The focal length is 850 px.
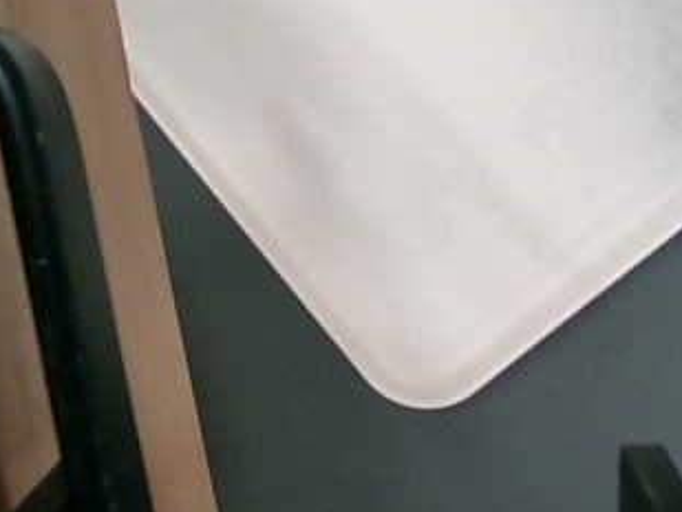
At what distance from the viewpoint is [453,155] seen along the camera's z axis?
1.241 ft

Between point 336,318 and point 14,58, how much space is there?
0.279 metres

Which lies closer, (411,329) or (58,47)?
(58,47)

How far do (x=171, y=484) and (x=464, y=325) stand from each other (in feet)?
0.656

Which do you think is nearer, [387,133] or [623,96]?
[623,96]

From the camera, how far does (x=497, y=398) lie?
39.3 cm

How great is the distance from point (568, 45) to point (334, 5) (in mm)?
107

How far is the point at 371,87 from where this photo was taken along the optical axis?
38.2 centimetres

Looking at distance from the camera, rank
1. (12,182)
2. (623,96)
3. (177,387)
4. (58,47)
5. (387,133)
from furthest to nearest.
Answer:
1. (387,133)
2. (623,96)
3. (177,387)
4. (58,47)
5. (12,182)

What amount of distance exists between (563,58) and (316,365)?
0.597 feet

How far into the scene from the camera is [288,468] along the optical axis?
424 millimetres

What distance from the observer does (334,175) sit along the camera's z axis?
0.392 meters

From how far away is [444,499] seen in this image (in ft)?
1.336

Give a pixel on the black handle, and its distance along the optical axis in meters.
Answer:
[60,303], 0.129 meters

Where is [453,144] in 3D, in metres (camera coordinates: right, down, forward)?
(0.051, -0.050, 0.377)

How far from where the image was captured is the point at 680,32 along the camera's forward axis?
34.7cm

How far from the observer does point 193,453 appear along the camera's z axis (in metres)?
0.232

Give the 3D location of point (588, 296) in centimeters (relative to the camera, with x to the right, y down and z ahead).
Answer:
(11.0, 1.8, 37.5)
